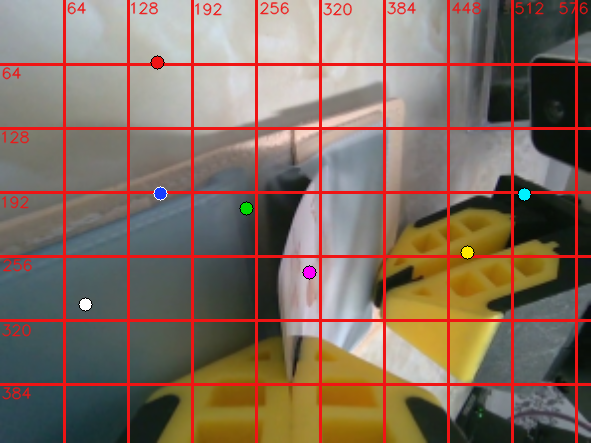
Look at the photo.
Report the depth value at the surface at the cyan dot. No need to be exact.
165 mm from the camera.

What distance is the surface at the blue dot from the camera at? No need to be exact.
About 75 mm from the camera.

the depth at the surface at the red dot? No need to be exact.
It's about 68 mm away.

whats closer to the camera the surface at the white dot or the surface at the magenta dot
I'd say the surface at the white dot.

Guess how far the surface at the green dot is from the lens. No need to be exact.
Maybe 89 mm.

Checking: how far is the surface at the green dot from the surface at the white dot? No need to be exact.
~41 mm

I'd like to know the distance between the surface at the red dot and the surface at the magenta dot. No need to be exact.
Best guess: 63 mm.

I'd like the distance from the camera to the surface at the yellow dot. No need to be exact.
Maybe 147 mm.

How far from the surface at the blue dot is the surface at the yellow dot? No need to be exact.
124 mm or so.

